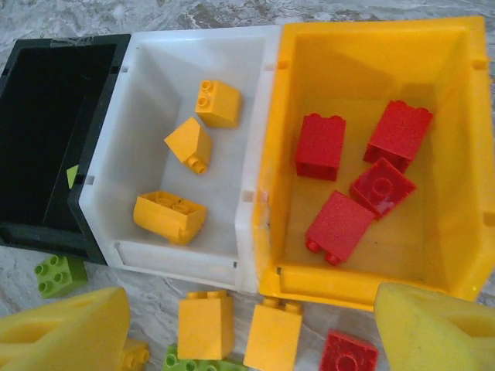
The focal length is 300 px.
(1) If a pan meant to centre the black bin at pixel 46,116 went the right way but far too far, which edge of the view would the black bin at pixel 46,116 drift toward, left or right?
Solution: right
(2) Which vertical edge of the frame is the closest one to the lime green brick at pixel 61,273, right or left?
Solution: left
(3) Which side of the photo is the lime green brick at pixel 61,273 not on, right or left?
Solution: right
